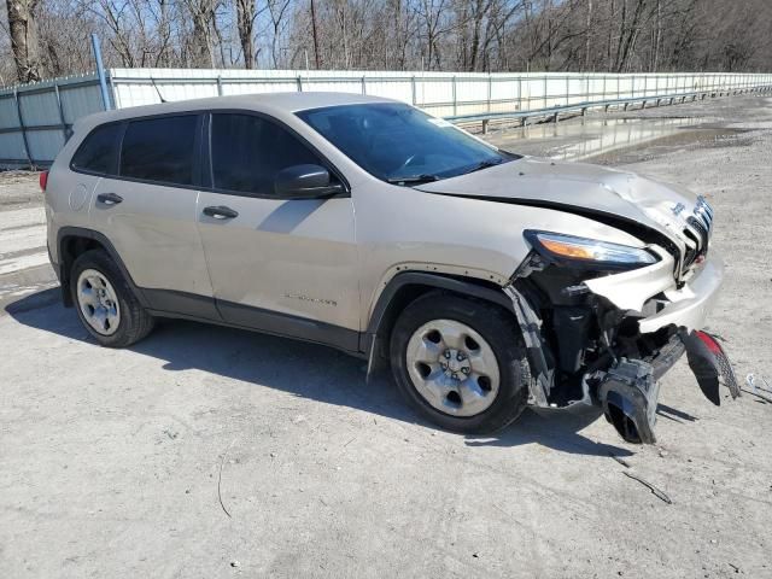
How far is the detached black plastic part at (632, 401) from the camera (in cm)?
301.0
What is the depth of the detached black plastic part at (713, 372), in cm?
320.1
